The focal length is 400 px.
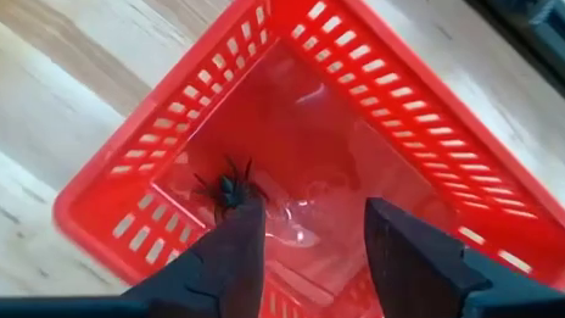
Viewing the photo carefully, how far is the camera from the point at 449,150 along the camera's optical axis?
15.4 cm

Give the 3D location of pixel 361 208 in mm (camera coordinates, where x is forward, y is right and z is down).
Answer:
(188, 37, 24)

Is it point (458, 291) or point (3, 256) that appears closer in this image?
point (458, 291)

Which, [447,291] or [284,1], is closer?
[447,291]

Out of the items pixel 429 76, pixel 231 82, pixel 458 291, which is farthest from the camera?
pixel 231 82

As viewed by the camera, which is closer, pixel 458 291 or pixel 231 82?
pixel 458 291

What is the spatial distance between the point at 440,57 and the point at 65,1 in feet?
0.552

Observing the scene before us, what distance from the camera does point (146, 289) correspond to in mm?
59

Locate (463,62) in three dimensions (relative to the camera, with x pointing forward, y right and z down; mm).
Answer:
(187, 87, -46)

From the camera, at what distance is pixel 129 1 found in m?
0.164

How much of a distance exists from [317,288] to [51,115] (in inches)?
5.60

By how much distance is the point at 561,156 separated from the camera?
201 millimetres

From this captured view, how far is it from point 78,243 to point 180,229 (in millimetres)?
51

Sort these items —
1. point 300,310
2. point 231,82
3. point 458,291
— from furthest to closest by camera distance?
point 300,310 > point 231,82 > point 458,291

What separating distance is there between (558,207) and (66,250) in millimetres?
199

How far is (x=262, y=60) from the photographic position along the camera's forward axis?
171mm

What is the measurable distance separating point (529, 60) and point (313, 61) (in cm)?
10.9

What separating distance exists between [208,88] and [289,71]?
0.042m

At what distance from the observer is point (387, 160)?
188 mm

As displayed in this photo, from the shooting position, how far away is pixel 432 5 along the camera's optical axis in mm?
180

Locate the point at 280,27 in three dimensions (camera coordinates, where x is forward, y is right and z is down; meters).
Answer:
(0.158, -0.001, -0.053)

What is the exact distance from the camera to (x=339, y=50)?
0.148m

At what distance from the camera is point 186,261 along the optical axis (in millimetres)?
69
